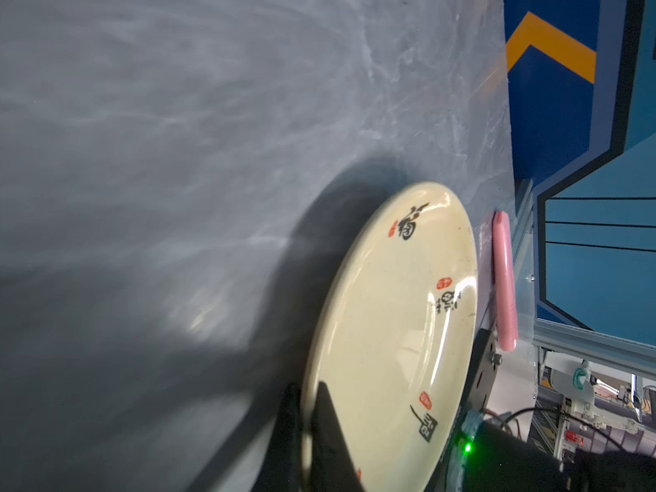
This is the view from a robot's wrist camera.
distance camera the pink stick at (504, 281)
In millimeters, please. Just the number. 280
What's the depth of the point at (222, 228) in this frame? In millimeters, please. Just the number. 75
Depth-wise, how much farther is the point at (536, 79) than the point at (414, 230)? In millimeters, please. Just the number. 181
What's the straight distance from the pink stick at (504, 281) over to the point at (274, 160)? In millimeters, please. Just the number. 275
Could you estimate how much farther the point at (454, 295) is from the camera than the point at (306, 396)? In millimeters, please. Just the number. 93
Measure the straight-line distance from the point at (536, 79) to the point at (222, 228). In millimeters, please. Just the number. 383
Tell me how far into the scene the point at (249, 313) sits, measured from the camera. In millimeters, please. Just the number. 84
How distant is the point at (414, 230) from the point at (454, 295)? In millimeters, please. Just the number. 65
